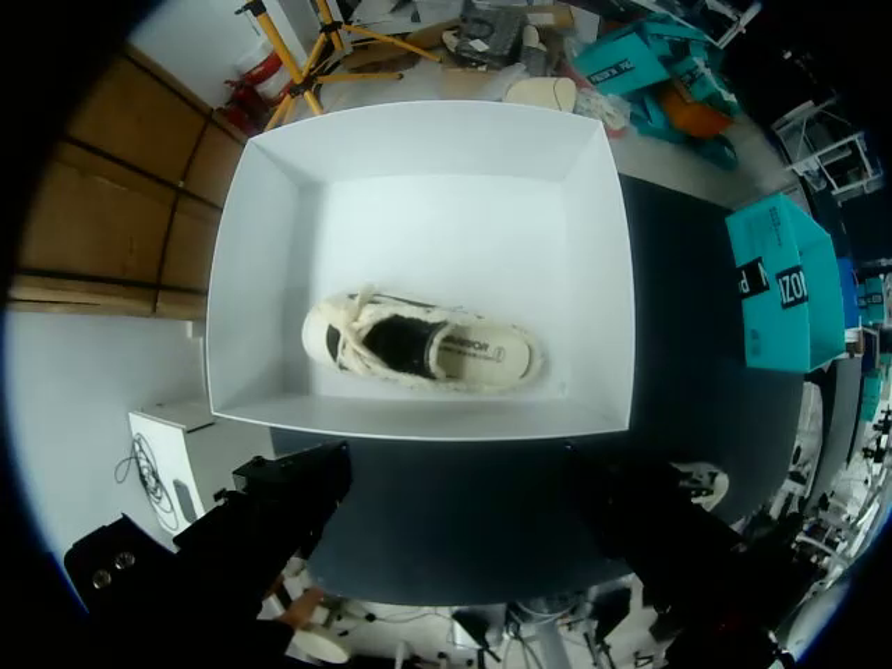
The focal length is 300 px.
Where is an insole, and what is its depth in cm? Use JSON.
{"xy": [478, 354], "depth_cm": 31.7}
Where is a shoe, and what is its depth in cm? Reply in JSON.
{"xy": [367, 333], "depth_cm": 27.9}
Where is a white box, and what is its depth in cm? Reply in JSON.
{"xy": [484, 208], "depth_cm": 34.3}
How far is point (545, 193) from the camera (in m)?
0.34
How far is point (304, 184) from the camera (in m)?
0.34
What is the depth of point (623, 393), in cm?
21.2
